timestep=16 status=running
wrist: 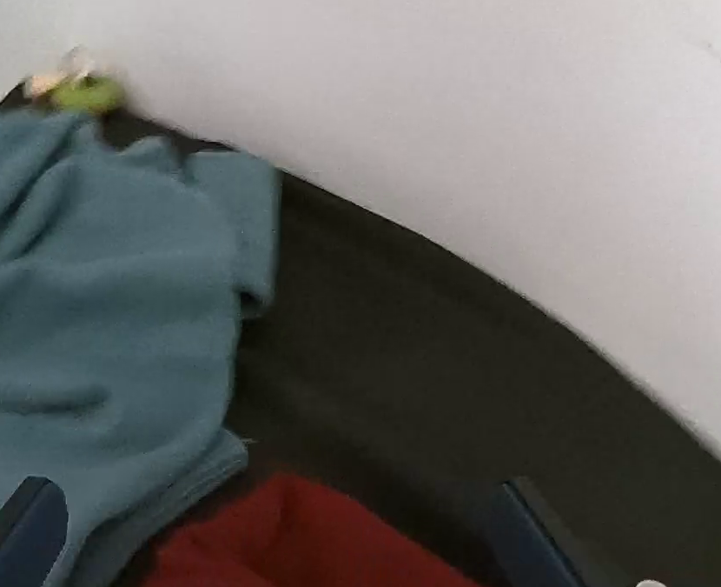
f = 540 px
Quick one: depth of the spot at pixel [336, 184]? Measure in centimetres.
Estimated at 40.1 centimeters.
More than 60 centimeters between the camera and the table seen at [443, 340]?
no
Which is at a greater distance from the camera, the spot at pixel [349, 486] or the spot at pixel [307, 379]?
The more distant is the spot at pixel [307, 379].
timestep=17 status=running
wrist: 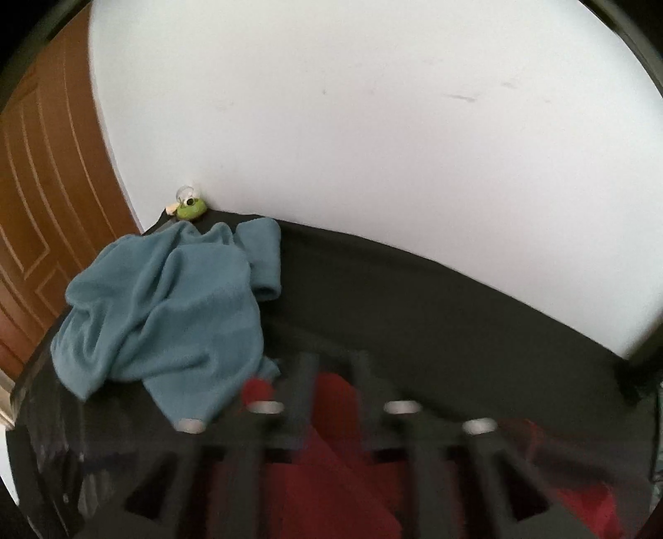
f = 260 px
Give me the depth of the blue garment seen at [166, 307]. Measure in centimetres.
Its depth is about 21.8 centimeters.
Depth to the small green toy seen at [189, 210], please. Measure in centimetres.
It's about 43.5 centimeters away.
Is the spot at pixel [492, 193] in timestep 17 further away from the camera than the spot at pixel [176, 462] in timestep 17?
yes
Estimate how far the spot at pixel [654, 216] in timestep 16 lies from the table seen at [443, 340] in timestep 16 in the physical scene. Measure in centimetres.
Just about 14.7 centimeters.
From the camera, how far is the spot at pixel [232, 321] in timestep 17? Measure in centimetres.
Maybe 22.2 centimeters.
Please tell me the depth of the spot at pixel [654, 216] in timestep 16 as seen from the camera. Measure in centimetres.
That's 27.8 centimeters.
